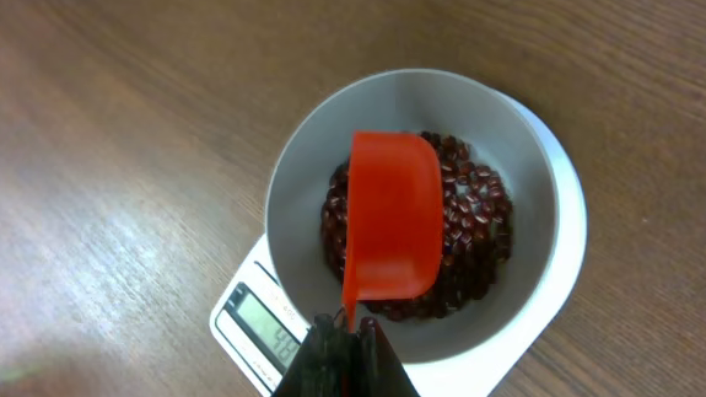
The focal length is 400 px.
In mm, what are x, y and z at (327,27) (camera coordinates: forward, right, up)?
(290, -19, 126)

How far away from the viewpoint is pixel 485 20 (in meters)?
0.250

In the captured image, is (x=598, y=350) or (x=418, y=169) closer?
(x=418, y=169)

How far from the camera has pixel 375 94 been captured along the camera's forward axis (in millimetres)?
178

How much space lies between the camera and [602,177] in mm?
213

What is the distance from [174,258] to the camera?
30.3 centimetres

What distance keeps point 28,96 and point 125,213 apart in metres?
0.200

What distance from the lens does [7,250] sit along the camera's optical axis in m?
0.374

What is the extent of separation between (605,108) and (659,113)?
0.083 feet

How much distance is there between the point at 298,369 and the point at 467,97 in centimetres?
13.4

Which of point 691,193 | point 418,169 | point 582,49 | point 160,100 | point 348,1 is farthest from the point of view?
point 160,100

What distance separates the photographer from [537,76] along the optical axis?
0.765 feet

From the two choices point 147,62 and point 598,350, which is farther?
point 147,62

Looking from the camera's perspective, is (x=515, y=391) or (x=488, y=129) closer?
(x=488, y=129)

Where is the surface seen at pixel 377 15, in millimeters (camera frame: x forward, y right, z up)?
(277, 17, 129)

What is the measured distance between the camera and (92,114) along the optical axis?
0.363m

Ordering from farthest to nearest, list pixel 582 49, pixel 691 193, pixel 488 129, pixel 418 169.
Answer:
pixel 582 49 → pixel 691 193 → pixel 488 129 → pixel 418 169

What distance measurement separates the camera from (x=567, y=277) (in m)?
0.186

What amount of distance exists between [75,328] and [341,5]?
33.5 cm

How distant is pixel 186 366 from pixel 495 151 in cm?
25.3

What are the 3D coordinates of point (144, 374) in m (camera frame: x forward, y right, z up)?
(0.296, -0.155, -0.130)

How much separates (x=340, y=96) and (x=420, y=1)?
13.8 centimetres

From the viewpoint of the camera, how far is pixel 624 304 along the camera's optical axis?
201 millimetres
